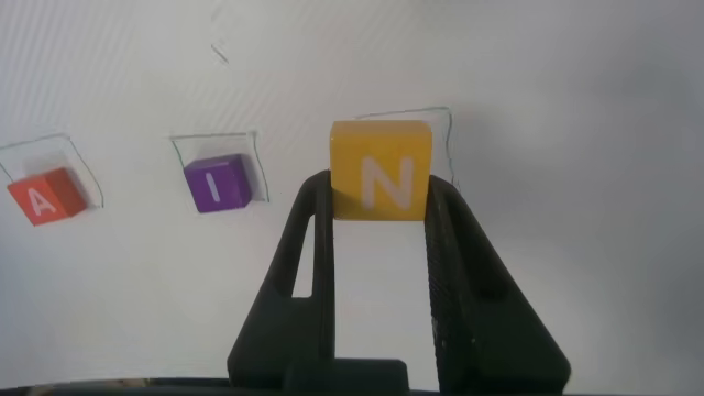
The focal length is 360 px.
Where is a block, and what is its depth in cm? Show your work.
Pixel: (380, 149)
Endpoints: (381, 120), (381, 219)
Size in the image = 219 - 120 = 99 px
True size ≈ 3.2 cm
Distance = focal length × true size / size in the image = 360 × 3.2 / 99 = 11.6 cm
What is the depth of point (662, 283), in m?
0.22
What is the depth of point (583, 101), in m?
0.18
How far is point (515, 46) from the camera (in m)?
0.17
